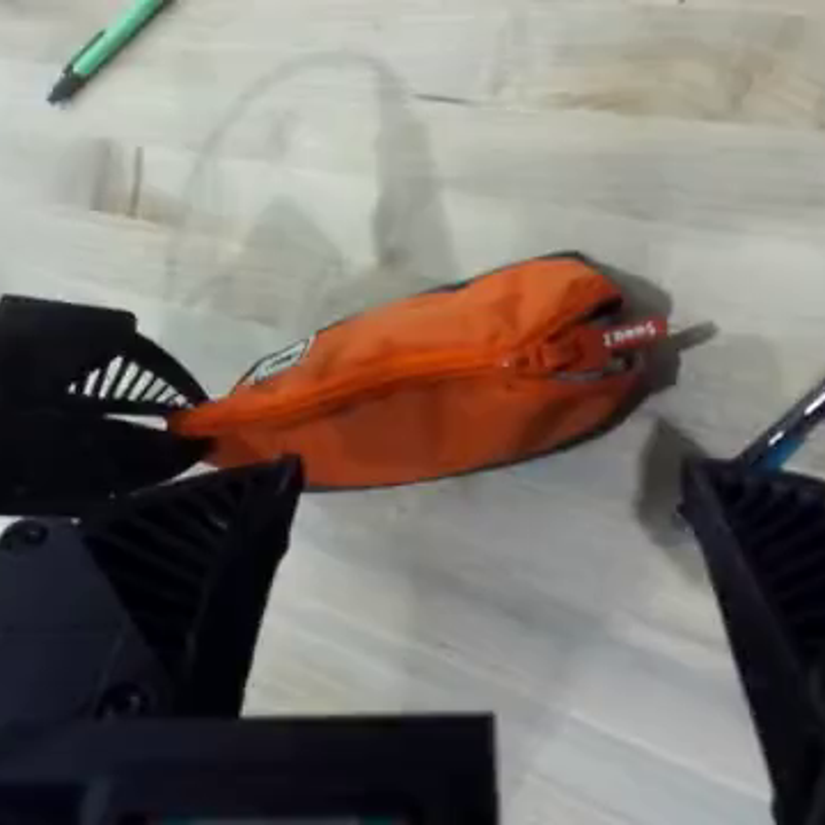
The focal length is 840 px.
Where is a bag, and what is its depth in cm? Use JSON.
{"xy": [461, 379], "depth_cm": 33.4}
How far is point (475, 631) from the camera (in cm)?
42.3
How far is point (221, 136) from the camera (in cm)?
49.7
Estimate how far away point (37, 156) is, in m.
0.572
